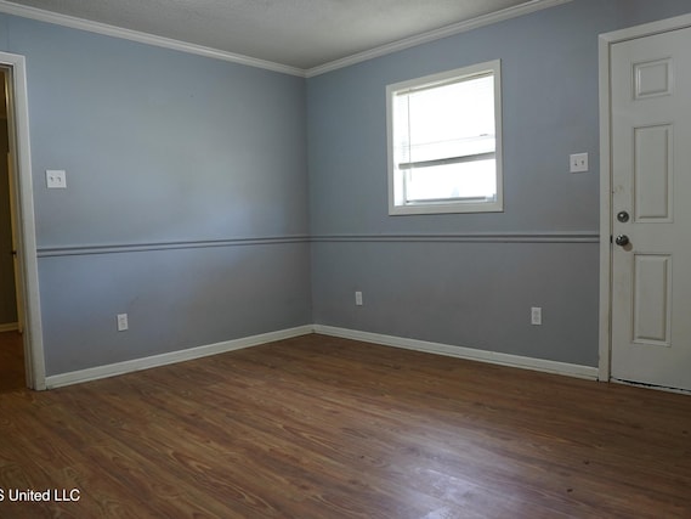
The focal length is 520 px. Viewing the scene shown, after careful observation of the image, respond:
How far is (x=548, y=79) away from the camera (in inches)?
129

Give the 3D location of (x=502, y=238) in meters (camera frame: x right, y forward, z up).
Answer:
(1.07, 3.55, 0.14)

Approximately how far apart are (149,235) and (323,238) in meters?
1.54

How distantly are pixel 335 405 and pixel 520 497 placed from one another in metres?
1.26

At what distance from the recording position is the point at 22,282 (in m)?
3.34

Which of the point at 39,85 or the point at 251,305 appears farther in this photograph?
the point at 251,305

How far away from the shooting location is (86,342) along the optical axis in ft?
11.7

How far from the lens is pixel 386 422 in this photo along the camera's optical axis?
2.64 m

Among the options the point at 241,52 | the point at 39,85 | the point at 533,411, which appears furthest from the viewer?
the point at 241,52

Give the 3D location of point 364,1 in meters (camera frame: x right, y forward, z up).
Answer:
(0.12, 3.24, 1.59)

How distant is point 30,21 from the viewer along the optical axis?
3.27m

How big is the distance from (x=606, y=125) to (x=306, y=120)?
2.68 meters

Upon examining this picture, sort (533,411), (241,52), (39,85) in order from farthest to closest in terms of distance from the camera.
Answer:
(241,52)
(39,85)
(533,411)

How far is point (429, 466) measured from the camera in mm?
2133

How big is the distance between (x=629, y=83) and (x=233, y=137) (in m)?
2.88

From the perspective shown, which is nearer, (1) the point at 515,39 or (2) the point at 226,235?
(1) the point at 515,39

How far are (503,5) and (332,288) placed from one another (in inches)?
103

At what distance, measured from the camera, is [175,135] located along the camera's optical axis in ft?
13.0

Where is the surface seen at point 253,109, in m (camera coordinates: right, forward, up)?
(-0.78, 4.45, 1.26)

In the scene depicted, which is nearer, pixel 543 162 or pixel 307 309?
pixel 543 162

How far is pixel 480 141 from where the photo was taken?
3681 millimetres

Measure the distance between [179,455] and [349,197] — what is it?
272cm

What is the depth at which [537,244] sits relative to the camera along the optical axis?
11.1ft
